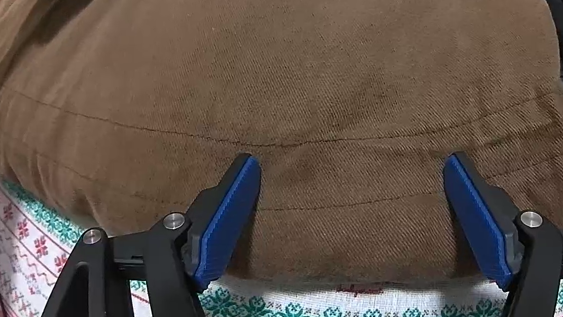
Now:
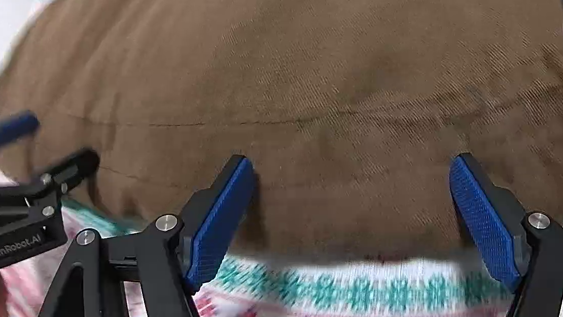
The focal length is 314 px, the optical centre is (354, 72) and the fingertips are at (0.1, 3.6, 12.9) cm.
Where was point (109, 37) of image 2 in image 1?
[78, 19]
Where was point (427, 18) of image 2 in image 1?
[418, 42]
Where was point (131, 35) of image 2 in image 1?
[102, 20]
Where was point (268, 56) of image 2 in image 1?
[251, 68]
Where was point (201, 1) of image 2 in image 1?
out of view
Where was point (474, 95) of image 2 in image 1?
[463, 130]
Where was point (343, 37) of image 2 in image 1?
[329, 56]
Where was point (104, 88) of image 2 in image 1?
[66, 72]
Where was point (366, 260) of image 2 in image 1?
[339, 291]
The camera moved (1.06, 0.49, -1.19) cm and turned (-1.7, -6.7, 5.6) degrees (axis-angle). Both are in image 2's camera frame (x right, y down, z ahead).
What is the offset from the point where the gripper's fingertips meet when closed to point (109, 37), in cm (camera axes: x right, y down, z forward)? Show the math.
Match in image 1: (78, 19)
Lens distortion: too large to triangulate
Depth ~ 19.3 cm
Right of the camera ~ -19.6 cm
Down from the camera ~ -2.7 cm
Offset = (right, down, depth) - fingertips = (-19.6, -2.7, 19.3) - (0.1, 3.6, 12.9) = (-19.7, -6.3, 6.4) cm
Would closing now pinch that exact spot? no
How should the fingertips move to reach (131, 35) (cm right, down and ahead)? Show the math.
Match in image 1: (102, 20)
Lens distortion: too large to triangulate
Depth ~ 18.5 cm
Right of the camera ~ -16.3 cm
Down from the camera ~ -2.7 cm
Offset = (right, down, depth) - fingertips = (-16.3, -2.7, 18.5) - (0.1, 3.6, 12.9) = (-16.4, -6.3, 5.6) cm
Would closing now pinch that exact spot? no
